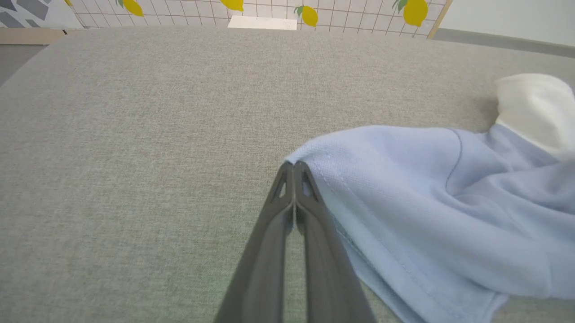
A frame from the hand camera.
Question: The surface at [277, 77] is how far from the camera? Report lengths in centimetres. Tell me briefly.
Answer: Approximately 21.5 cm.

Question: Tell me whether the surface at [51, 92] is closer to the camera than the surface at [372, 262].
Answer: nope

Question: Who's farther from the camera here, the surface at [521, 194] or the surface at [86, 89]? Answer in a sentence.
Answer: The surface at [86, 89] lies farther out.

